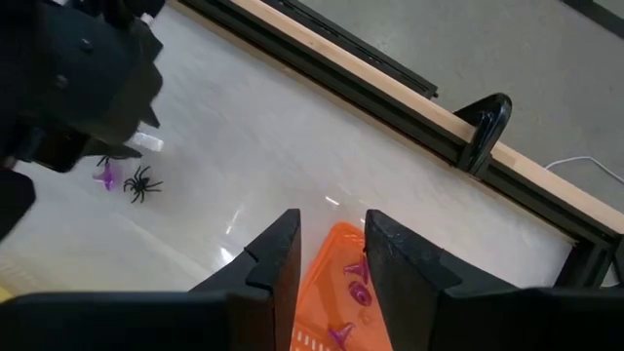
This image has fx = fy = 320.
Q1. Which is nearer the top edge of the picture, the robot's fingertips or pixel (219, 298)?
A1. the robot's fingertips

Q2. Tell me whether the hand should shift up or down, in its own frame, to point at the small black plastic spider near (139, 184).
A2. down

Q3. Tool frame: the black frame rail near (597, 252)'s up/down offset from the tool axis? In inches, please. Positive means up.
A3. -4.2

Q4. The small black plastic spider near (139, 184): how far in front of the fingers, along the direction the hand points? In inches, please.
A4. 6.5

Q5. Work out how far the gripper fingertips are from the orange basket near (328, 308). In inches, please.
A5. 7.7

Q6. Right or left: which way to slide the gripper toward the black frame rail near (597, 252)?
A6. right

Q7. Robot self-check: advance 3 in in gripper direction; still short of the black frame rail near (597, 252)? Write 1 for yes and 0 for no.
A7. 1

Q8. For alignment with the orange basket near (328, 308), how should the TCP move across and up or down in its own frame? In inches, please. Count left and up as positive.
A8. -0.2, -6.0

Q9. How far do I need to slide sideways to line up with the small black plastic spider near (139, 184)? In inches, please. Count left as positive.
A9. 6.4

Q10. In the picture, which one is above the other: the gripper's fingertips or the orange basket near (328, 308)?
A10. the gripper's fingertips

